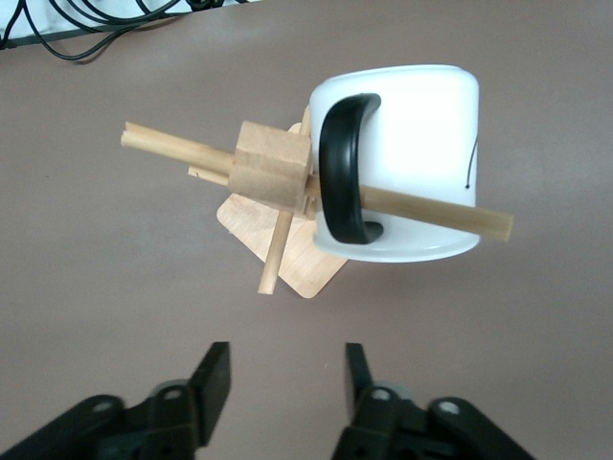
Operator: Pick the nearer of the cup located at (412, 144) and point (55, 313).
Robot: the cup located at (412, 144)
Operator: Is point (67, 63) out past 40 in from the camera?
Robot: no
Operator: Estimate how far from the lens point (94, 287) is.
Robot: approx. 18.7 in
Operator: Distance from camera to point (484, 285): does it exceed 8.7 in?
Robot: yes
Operator: Determine whether point (410, 234) or point (540, 374) is closer to the camera.
Robot: point (410, 234)
